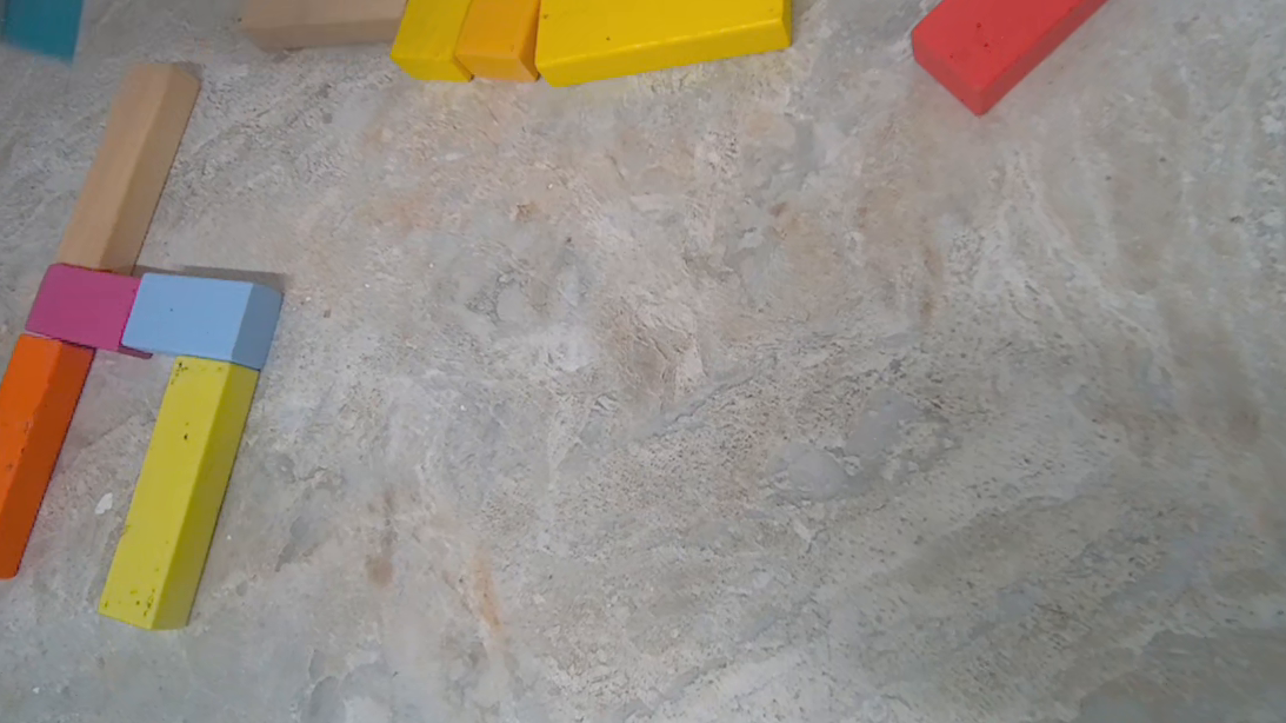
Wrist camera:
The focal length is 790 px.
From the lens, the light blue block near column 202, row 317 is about 30.2 cm away.
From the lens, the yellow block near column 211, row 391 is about 29.2 cm away.
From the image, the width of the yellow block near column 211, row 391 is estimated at 3.2 cm.
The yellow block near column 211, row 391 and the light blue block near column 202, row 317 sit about 2.8 cm from each other.
